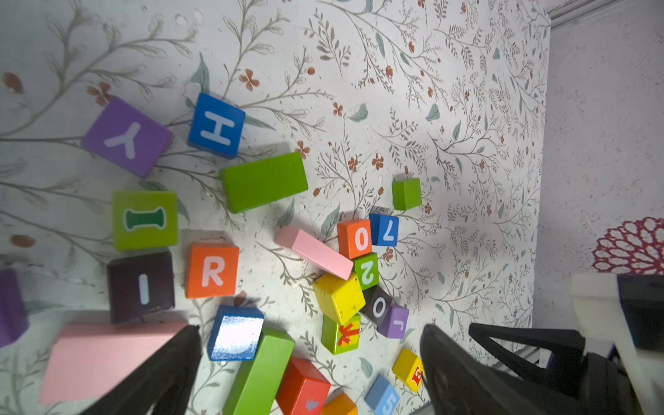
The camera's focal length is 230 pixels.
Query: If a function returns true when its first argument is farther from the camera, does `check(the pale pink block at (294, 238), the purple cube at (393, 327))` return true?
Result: no
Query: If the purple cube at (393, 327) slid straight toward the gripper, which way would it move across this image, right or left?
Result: left
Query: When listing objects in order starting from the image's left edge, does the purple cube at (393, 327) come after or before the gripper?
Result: after
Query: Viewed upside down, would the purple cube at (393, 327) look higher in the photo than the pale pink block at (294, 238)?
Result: yes
